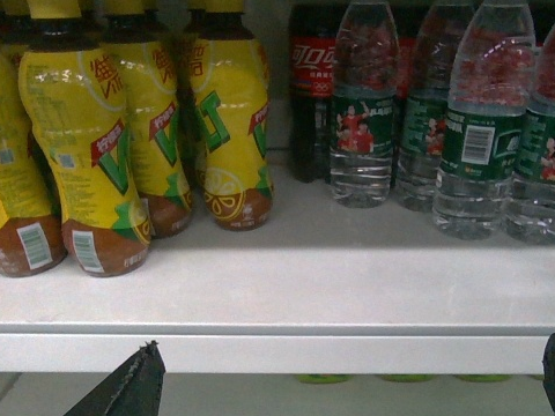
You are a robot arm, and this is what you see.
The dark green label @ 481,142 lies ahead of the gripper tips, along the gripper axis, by 31 cm.
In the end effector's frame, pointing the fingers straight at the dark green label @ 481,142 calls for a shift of 14 cm right and 4 cm down.
